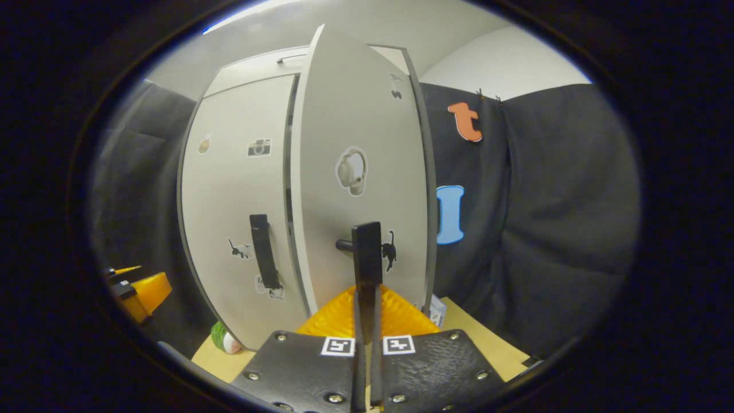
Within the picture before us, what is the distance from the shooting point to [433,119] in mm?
768

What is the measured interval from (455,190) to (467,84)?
1.01 meters

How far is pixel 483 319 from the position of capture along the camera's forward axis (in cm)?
87.1

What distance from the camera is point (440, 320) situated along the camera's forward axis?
438mm

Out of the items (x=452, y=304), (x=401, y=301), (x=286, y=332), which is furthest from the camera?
(x=452, y=304)

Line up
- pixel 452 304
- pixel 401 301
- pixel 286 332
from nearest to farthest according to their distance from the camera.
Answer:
pixel 286 332 → pixel 401 301 → pixel 452 304

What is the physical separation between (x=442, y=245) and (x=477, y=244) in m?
0.22

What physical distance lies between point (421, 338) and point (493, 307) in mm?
1262

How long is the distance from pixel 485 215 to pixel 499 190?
0.19 metres

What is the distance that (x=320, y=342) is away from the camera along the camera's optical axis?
6.2 centimetres

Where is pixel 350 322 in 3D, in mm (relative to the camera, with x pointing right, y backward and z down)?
(-10, -88, 72)

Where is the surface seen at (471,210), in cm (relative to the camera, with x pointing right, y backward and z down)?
(50.0, -80.3, 0.0)

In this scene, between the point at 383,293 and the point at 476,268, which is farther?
the point at 476,268

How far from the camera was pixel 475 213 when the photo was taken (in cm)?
80.5

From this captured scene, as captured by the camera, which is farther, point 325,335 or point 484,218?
point 484,218

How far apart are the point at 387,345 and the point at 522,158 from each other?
117.3 centimetres

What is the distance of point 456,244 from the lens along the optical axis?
80.8 cm

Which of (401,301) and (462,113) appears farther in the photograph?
(462,113)

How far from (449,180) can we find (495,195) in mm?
295

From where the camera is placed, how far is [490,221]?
0.81 meters

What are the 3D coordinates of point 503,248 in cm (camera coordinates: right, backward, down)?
(77.8, -84.4, 24.3)

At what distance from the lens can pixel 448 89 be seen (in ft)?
2.60

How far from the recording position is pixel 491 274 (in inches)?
34.81
